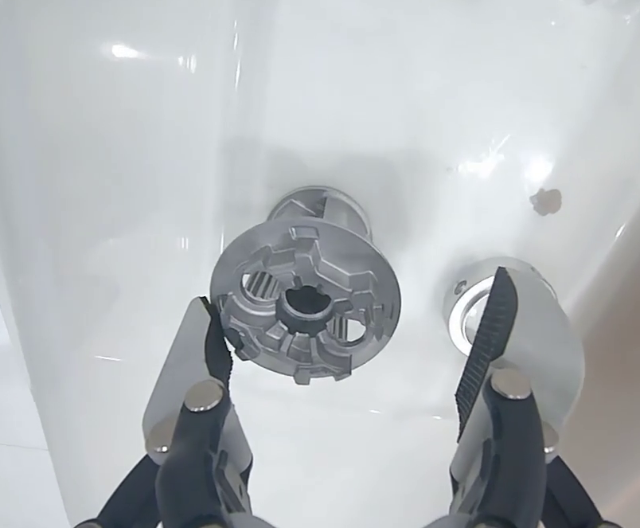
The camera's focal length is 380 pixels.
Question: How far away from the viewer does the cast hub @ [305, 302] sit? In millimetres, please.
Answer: 116 millimetres from the camera.

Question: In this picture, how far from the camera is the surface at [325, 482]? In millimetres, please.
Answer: Close to 261 millimetres.

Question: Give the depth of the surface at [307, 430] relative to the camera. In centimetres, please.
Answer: I'd estimate 23.5 centimetres.

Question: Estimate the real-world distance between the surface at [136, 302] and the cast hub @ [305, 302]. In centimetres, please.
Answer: Looks like 11.6 centimetres.

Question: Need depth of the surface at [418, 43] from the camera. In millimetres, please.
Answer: 133 millimetres.

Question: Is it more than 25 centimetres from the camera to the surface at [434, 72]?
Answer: No

